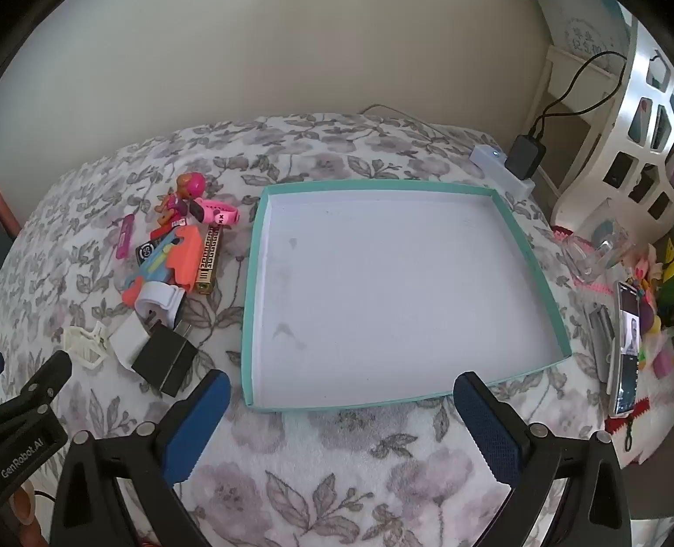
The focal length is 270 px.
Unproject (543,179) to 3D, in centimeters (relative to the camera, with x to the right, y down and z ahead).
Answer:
(41.0, -19.8, 39.9)

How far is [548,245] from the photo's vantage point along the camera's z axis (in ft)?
0.966

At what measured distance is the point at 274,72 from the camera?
0.430 m

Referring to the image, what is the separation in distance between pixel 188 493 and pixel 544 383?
34.2 cm

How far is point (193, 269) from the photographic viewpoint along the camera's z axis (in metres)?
0.228

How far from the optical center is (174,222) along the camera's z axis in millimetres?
281

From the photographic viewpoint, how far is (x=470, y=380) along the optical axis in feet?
0.268

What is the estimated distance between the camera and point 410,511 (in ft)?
0.455

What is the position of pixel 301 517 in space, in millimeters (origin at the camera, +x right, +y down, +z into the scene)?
(-27, 180, 138)

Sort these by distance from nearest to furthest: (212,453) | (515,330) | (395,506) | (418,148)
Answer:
(395,506), (212,453), (515,330), (418,148)

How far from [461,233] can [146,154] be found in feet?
2.016

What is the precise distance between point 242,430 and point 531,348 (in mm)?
278

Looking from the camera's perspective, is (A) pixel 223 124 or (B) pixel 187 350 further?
(A) pixel 223 124

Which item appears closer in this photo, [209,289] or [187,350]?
[187,350]

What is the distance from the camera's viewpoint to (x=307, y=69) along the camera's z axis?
1.404 ft

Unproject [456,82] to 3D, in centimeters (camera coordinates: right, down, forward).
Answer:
(24.9, -41.1, 42.3)

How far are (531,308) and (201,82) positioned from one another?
27.99 inches

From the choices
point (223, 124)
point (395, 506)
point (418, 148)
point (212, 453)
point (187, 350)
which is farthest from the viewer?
point (223, 124)

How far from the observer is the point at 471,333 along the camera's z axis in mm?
223

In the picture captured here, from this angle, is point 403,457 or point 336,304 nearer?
point 403,457

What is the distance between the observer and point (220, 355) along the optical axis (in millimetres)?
213

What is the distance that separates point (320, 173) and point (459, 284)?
9.03 inches

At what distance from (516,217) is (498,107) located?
0.340m
